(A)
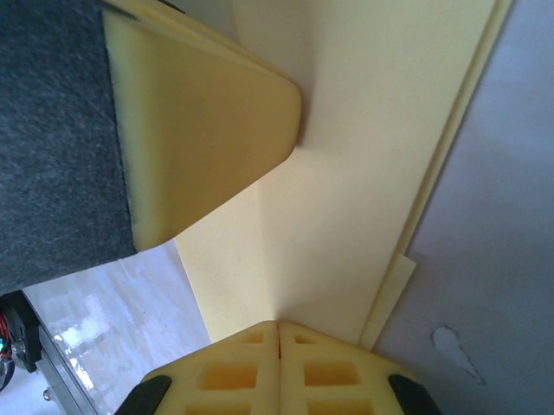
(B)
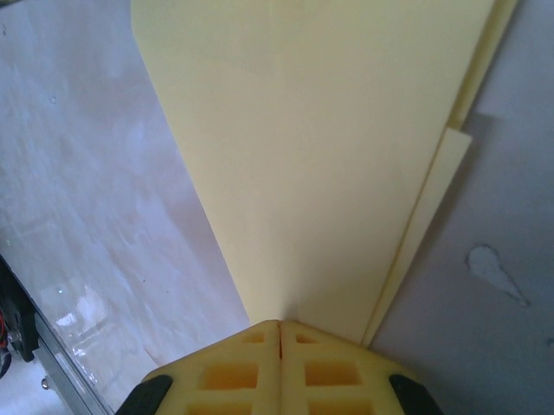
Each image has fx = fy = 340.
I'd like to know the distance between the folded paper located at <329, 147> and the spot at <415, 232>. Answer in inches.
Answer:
~0.9 inches
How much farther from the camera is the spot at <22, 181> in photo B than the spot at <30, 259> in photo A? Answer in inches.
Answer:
6.3 inches
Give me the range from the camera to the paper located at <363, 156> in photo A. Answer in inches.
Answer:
~2.6 inches
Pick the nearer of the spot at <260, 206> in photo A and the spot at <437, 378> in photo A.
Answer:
The spot at <437, 378> in photo A
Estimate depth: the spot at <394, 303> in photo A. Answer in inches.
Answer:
~2.8 inches
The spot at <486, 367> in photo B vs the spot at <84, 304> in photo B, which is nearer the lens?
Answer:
The spot at <486, 367> in photo B
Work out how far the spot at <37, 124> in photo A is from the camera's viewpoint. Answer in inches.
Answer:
~1.7 inches
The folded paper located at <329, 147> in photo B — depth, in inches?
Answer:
~2.8 inches
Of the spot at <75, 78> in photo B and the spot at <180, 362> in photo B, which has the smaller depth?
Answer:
The spot at <180, 362> in photo B
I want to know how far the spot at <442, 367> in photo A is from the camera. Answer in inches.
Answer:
~2.6 inches
